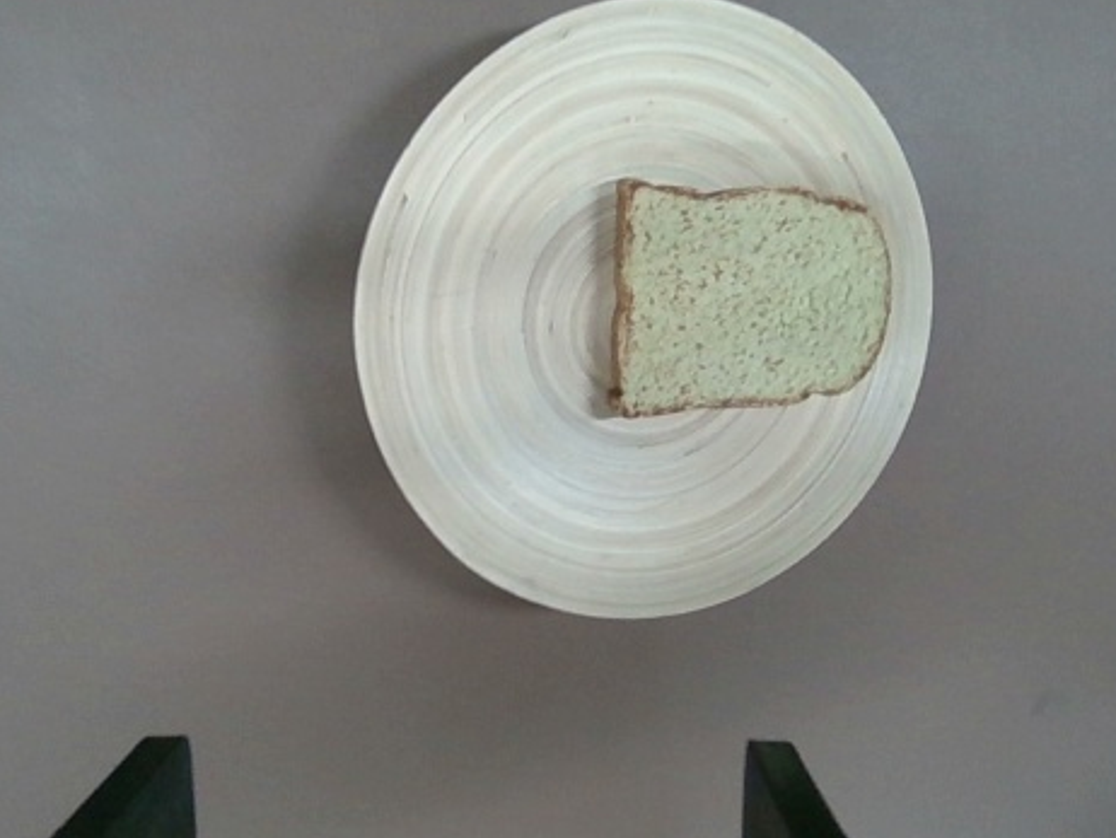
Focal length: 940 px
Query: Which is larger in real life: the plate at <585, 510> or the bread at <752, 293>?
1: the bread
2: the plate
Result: 2: the plate
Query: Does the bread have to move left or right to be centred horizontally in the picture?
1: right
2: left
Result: 2: left
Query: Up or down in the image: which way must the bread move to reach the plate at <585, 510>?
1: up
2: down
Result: 2: down
